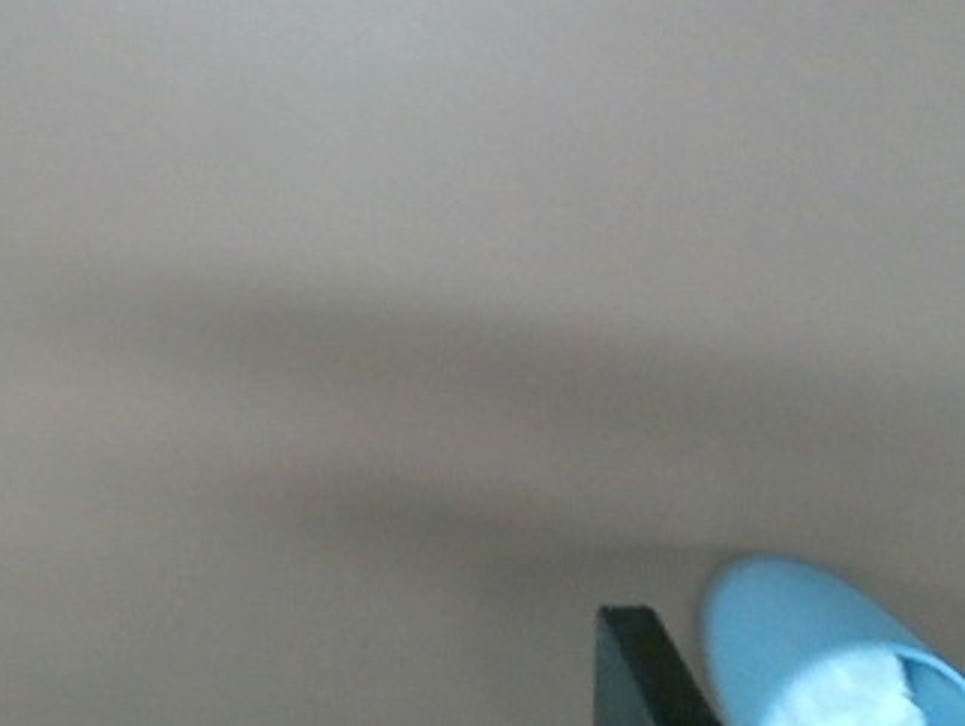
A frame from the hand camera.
- Which way should the end effector shift to line up with the sky-blue cup seen at column 783, row 616, left or right? Reply in plain English.
- Should be right.
- From the fingertips, how far forward (along the gripper axis) is the sky-blue cup seen at column 783, row 616? Reply in plain English.
- Around 0.248 m forward.
